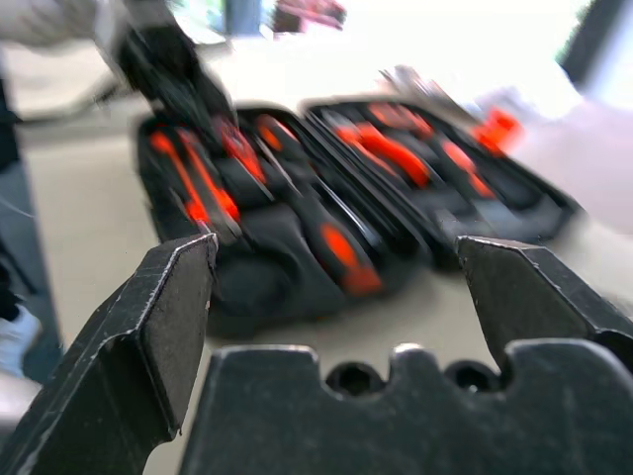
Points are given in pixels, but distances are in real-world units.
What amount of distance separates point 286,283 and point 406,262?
0.076 meters

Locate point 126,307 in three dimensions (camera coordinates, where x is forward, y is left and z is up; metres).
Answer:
(0.062, 0.030, -0.012)

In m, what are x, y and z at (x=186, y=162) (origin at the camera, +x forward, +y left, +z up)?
(0.286, 0.091, 0.053)

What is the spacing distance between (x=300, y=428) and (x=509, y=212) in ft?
0.935

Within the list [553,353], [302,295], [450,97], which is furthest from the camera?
[450,97]

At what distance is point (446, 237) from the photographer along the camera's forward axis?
0.822 ft

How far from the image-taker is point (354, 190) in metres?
0.284

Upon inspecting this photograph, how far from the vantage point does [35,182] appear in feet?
0.882

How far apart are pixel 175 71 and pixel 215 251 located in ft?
0.807

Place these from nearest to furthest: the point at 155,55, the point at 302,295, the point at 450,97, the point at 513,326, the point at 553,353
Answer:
the point at 553,353 < the point at 513,326 < the point at 302,295 < the point at 155,55 < the point at 450,97

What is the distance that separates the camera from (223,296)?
0.671 feet

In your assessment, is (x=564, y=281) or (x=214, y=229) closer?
(x=564, y=281)

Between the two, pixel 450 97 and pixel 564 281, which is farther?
pixel 450 97

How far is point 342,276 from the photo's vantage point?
21.7 centimetres

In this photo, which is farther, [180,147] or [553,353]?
[180,147]

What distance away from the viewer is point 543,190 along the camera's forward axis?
1.018ft

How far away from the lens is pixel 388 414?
0.152 feet

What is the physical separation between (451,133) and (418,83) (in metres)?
0.140

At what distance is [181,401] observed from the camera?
70 mm

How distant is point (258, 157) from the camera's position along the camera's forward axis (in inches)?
12.13

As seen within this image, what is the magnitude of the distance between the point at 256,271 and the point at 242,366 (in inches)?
6.63

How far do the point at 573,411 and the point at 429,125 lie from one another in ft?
1.254

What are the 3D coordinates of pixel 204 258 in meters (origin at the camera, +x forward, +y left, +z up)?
(0.094, 0.026, -0.006)
